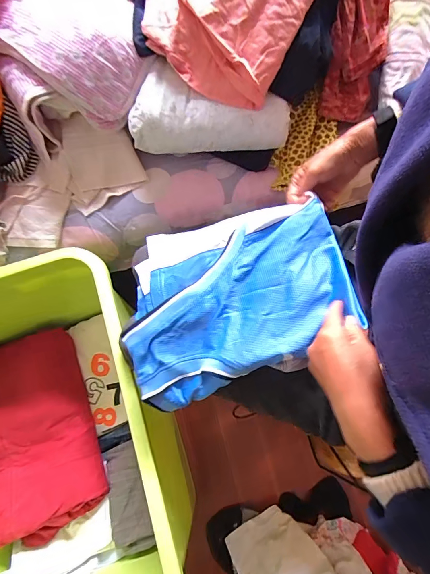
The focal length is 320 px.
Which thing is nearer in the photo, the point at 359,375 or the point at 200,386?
the point at 359,375

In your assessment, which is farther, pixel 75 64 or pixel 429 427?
pixel 75 64

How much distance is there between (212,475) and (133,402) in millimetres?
461

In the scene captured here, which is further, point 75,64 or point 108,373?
point 108,373

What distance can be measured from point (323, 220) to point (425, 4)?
432 mm

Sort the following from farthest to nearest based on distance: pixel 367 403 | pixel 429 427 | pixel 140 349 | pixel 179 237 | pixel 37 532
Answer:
pixel 37 532
pixel 179 237
pixel 140 349
pixel 367 403
pixel 429 427

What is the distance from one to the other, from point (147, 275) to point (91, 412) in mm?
475

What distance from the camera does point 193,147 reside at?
0.565 m

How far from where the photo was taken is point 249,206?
0.616 metres

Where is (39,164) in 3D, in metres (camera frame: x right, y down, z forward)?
(-0.307, -0.214, 0.603)

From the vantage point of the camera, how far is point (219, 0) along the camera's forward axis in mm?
463

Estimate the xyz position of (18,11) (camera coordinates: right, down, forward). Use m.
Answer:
(-0.280, -0.395, 0.506)

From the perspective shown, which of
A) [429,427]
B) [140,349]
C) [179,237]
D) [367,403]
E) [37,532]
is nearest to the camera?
[429,427]

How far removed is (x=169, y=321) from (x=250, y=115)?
1.147 feet

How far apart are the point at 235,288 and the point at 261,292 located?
0.037m

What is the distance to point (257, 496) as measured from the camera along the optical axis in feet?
2.584

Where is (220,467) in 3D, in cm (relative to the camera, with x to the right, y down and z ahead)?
(1.8, 48.4, 82.8)

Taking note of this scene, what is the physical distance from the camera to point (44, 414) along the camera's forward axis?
2.407 ft

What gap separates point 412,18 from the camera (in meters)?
0.519

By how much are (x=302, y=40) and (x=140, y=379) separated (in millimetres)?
535

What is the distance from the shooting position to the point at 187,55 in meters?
0.504

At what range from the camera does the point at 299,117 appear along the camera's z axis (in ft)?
1.901

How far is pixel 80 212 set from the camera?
0.615 m
